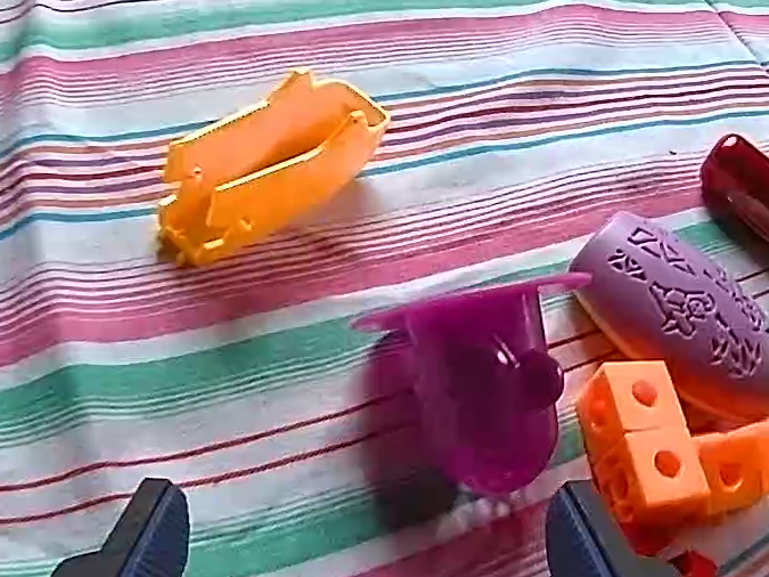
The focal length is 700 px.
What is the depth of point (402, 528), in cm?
15.7
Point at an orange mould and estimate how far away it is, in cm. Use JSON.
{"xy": [264, 181], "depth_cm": 17.3}
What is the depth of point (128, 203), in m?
0.19
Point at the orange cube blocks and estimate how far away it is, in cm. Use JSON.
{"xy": [667, 456], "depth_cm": 15.7}
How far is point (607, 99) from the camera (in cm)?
25.8
